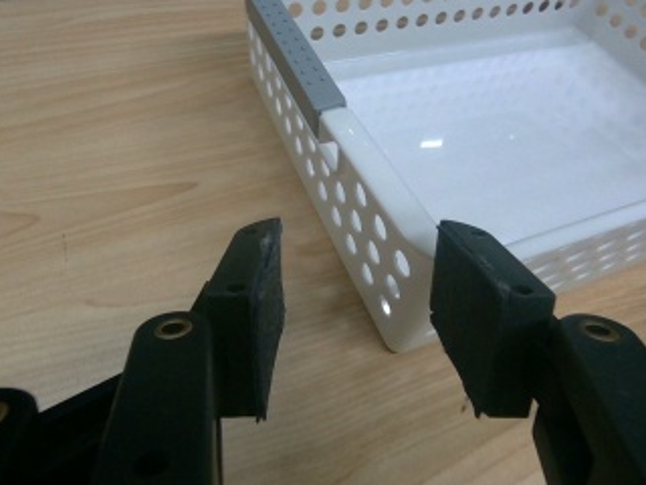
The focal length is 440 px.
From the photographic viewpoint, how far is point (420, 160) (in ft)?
0.80

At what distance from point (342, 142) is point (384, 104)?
0.436ft

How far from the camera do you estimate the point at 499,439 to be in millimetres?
164

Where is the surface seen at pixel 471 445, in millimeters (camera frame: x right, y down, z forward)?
(55, 75, 162)

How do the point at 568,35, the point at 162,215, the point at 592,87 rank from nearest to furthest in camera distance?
the point at 162,215, the point at 592,87, the point at 568,35

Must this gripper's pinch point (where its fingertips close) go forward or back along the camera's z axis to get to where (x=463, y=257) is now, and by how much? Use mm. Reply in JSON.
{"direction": "back", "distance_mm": 23}

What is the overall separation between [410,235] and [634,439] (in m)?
0.07

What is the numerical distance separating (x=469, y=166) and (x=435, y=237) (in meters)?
0.14

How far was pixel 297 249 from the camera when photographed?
0.20 m

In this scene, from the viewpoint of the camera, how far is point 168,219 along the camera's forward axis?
205 millimetres

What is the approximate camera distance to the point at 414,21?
0.29 metres

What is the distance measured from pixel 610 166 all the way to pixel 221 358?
0.876 ft

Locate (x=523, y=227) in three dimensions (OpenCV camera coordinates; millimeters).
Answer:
(103, -8, 224)

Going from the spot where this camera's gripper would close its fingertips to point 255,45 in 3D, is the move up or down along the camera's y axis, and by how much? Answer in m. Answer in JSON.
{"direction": "up", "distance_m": 0.112}

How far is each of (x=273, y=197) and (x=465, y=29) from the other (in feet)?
0.64

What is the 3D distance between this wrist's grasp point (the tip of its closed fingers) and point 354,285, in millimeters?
82

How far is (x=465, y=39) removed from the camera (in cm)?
30.8

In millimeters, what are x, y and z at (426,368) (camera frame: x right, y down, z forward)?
(42, 51, 177)

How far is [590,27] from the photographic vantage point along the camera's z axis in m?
0.34

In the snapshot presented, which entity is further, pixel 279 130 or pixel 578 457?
pixel 279 130

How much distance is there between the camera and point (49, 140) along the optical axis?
22.6 centimetres

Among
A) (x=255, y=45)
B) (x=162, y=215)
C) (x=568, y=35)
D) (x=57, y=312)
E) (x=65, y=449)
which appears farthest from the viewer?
(x=568, y=35)

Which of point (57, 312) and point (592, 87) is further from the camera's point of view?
point (592, 87)

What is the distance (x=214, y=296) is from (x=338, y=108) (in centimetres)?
10.1

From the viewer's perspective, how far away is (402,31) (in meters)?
0.29

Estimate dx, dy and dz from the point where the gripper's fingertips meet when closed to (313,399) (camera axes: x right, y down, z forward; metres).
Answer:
(-0.012, 0.052, 0.052)
